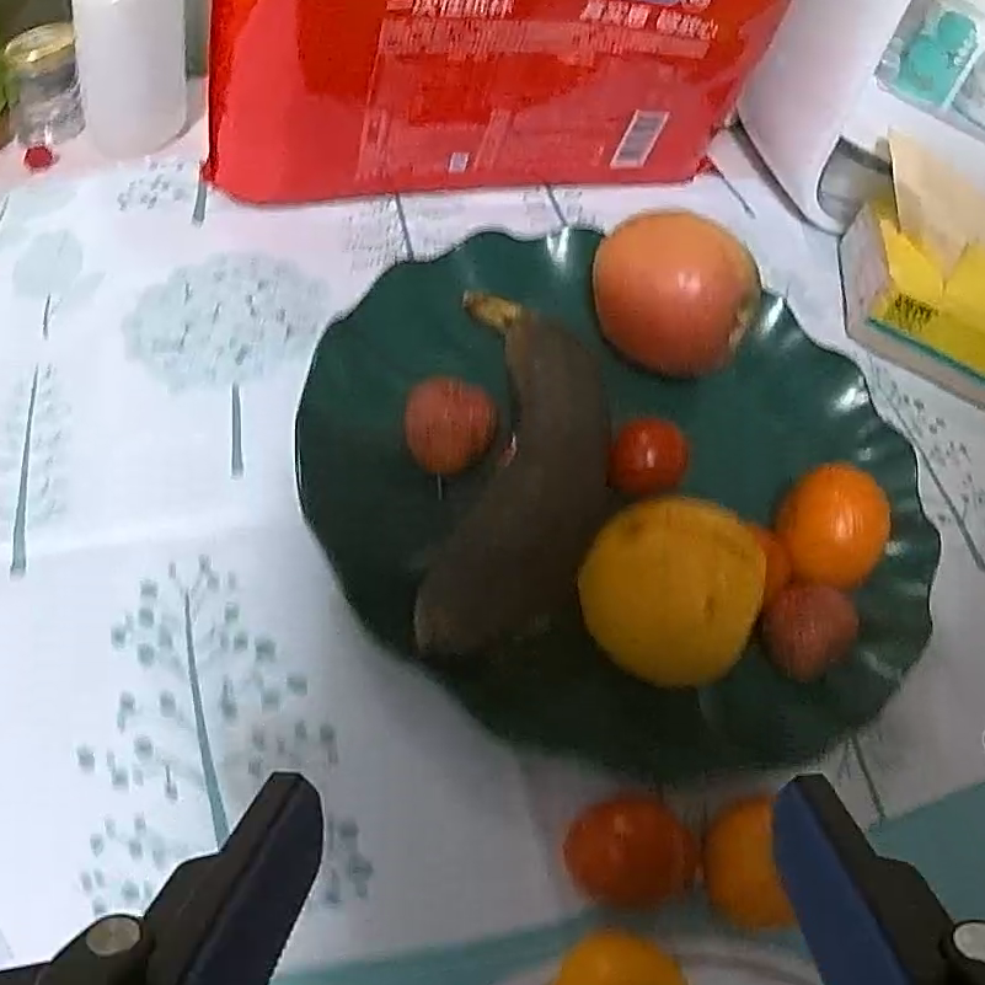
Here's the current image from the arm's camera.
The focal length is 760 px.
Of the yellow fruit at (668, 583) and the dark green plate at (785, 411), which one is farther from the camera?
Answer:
The dark green plate
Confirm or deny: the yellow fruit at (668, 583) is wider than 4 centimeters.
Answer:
Yes
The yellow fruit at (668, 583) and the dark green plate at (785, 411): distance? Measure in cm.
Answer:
15.4 centimeters
